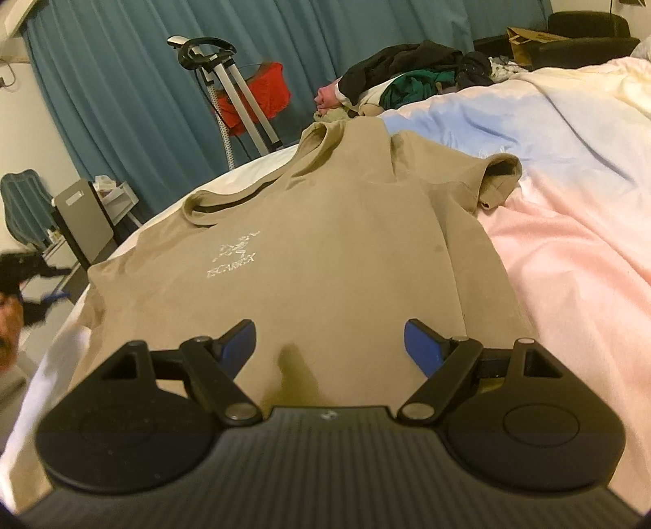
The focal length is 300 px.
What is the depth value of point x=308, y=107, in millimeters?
1389
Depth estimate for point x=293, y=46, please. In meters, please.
1.253
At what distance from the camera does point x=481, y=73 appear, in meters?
0.896
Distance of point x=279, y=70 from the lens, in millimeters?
1022
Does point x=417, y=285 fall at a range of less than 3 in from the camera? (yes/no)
No.
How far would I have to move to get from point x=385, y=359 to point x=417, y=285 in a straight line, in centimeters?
4.5
